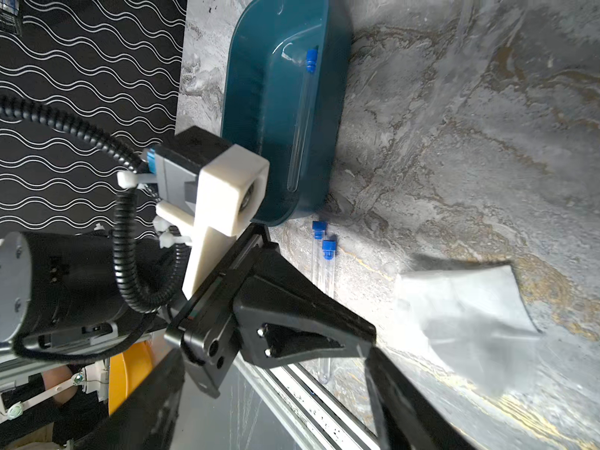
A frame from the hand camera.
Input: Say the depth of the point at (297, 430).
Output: Measured from the camera, the point at (297, 430) is 34.0 centimeters away.
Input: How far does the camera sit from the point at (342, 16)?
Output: The point at (342, 16) is at a depth of 25.4 centimeters.
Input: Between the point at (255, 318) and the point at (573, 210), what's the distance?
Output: Taking depth into account, the point at (255, 318) and the point at (573, 210) are 21.4 centimeters apart.
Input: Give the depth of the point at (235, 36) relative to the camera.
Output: The point at (235, 36) lies at roughly 31.8 centimeters from the camera.
